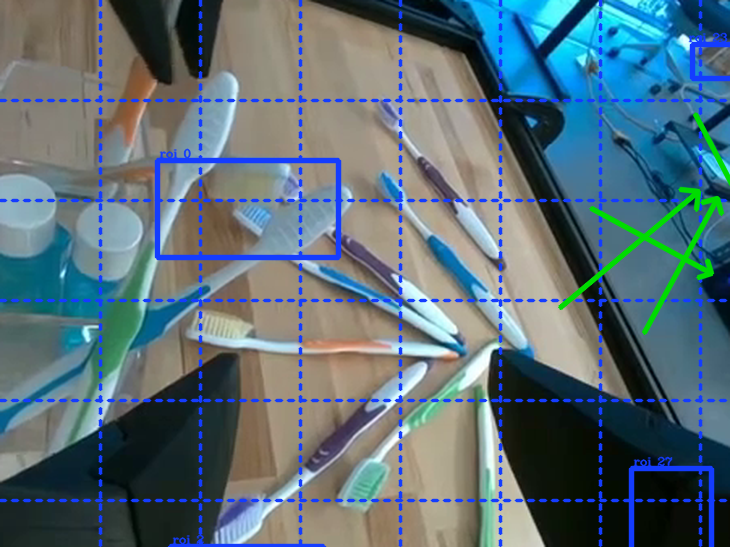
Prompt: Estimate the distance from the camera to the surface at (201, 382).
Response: 8.5 centimeters

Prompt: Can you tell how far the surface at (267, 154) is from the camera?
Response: 37.8 centimeters

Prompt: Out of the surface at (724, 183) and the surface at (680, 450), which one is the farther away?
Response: the surface at (724, 183)

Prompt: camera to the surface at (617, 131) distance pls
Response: 312.9 centimeters

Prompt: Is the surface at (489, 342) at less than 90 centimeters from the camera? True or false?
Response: true

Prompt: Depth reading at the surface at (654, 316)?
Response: 236.5 centimeters

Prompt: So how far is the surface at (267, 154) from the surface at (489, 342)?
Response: 21.1 centimeters

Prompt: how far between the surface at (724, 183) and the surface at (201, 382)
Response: 376.5 centimeters

